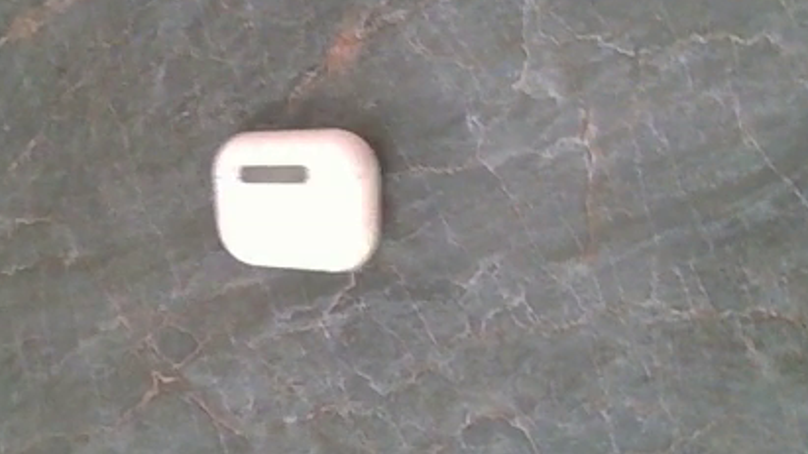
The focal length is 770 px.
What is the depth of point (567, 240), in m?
0.22
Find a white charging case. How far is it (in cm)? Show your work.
Location: (293, 191)
Edge pixels: (296, 130), (296, 268)
Size in the image = 268 - 130 = 138 px
Real size ≈ 4.4 cm
Distance from the camera = focal length × real size / size in the image = 770 × 4.4 / 138 = 24.6 cm
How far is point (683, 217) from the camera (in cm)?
20.0
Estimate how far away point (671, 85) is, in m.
0.20
